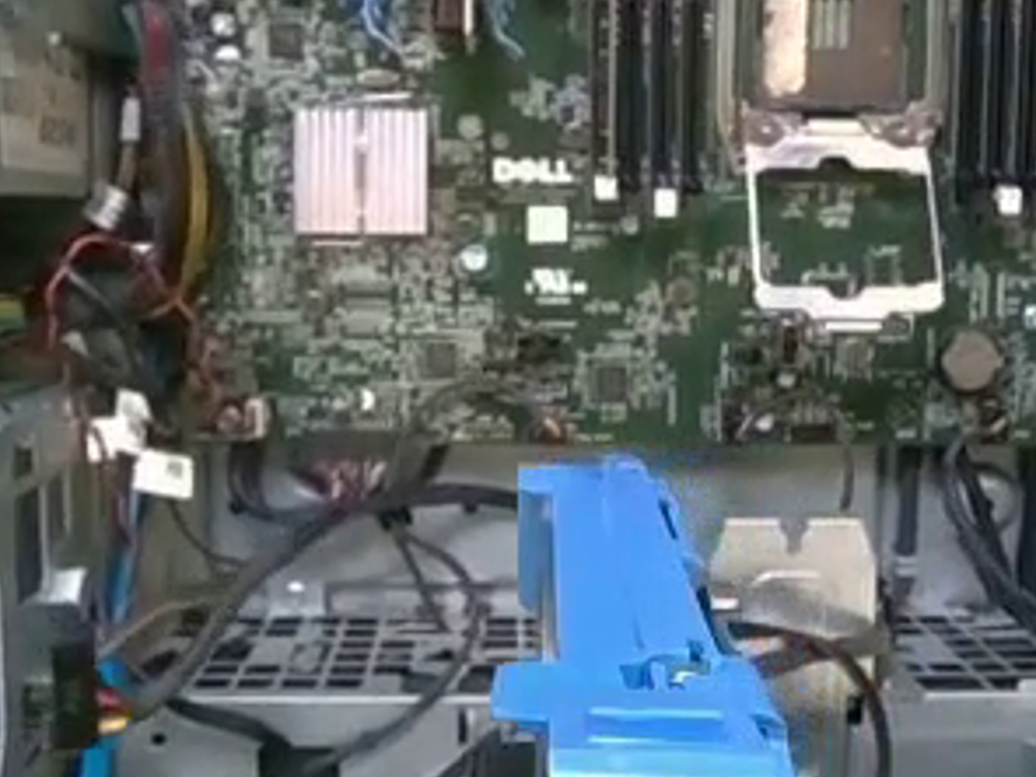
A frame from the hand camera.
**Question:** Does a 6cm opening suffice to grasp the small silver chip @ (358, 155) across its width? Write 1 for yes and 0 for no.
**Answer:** 1

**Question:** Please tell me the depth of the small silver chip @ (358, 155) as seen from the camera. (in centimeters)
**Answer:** 45.7

